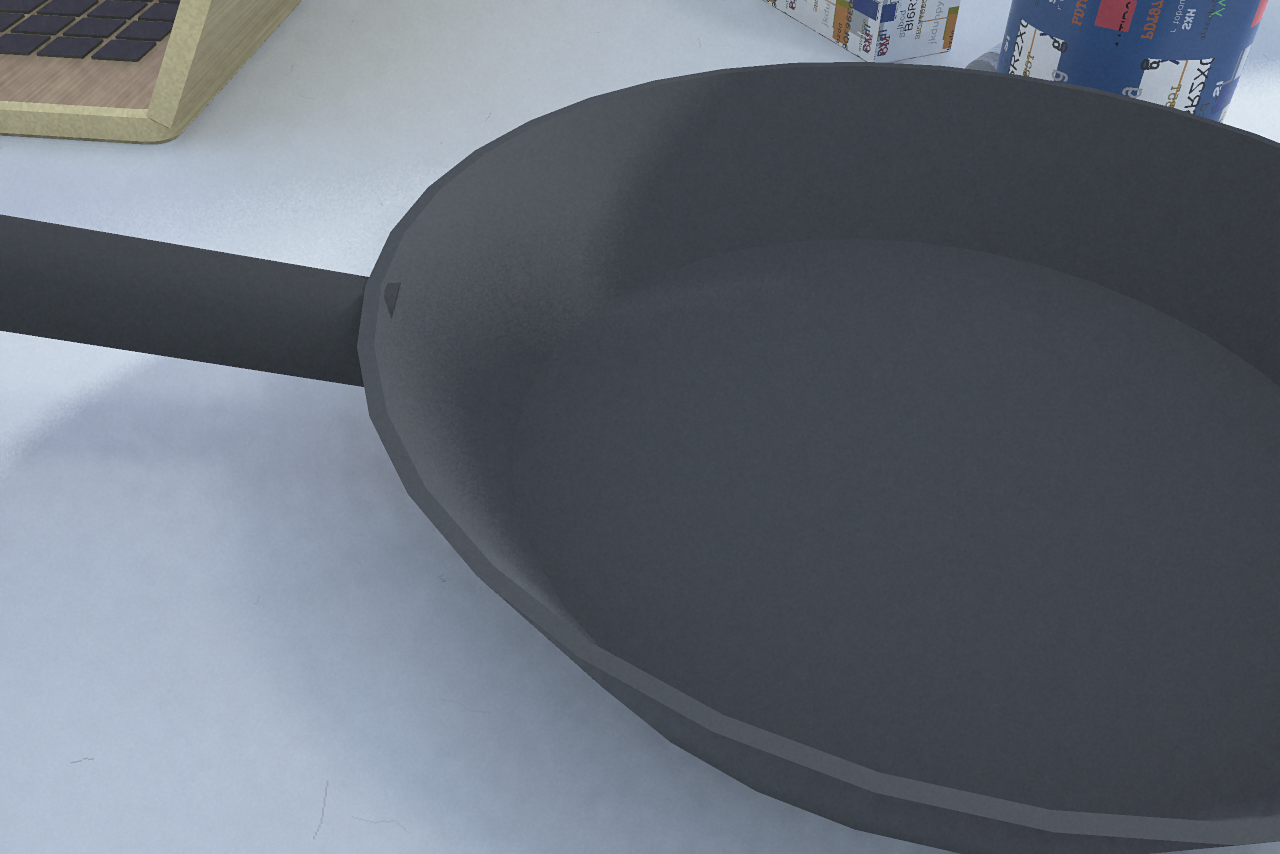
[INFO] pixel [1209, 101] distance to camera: 34.5 cm
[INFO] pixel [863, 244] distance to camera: 32.2 cm
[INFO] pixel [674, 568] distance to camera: 22.2 cm
